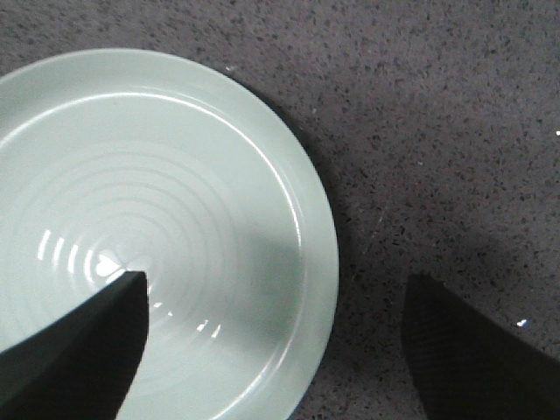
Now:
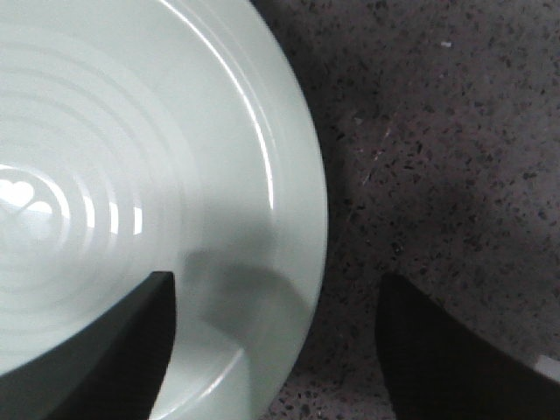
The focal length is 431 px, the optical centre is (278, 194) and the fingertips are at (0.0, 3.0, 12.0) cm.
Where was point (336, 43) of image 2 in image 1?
[346, 159]
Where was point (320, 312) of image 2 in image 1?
[331, 349]
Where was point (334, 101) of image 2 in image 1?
[344, 196]
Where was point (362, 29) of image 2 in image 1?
[363, 152]
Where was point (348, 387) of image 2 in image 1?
[351, 412]
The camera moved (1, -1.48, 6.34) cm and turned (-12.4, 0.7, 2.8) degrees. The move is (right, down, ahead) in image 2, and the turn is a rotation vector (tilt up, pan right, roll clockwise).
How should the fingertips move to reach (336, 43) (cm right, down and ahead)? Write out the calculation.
In image 1: (346, 159)
Lens distortion: small
Corrected for the turn = (346, 159) rotated by (12.4, -0.7, -2.8) degrees = (339, 59)
Disparity in y = 59 - 43 = 16 px
Pixels from centre = 59 - 194 = -135 px
Depth = (focal length * move down - pixels from centre * move ahead) / disparity = (431 * (-1.48) - (-135) * 6.34) / 16 = (-637.88 - (-855.9)) / 16 = 218.02 / 16 = 13.6 cm
Right of the camera = (x - centre x) * depth / focal length = (336 - 278) * 13.6 / 431 = 1.8 cm
Down from the camera = (y - centre y) * depth / focal length = (43 - 194) * 13.6 / 431 = -4.8 cm
Offset = (right, down, depth) - fingertips = (1.8, -4.8, 13.6) - (0.0, 3.0, 12.0) = (1.8, -7.8, 1.6) cm
Between the fingers? no
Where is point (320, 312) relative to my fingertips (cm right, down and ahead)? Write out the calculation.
In image 1: (331, 349)
Lens distortion: small
Corrected for the turn = (331, 349) rotated by (12.4, -0.7, -2.8) degrees = (328, 247)
Disparity in y = 247 - 312 = -65 px
Pixels from centre = 247 - 194 = 53 px
Depth = (focal length * move down - pixels from centre * move ahead) / disparity = (431 * (-1.48) - 53 * 6.34) / (-65) = (-637.88 - 336.02) / (-65) = -973.9 / (-65) = 15.0 cm
Right of the camera = (x - centre x) * depth / focal length = (320 - 278) * 15.0 / 431 = 1.5 cm
Down from the camera = (y - centre y) * depth / focal length = (312 - 194) * 15.0 / 431 = 4.1 cm
Offset = (right, down, depth) - fingertips = (1.5, 4.1, 15.0) - (0.0, 3.0, 12.0) = (1.5, 1.1, 3.0) cm
Between the fingers? no
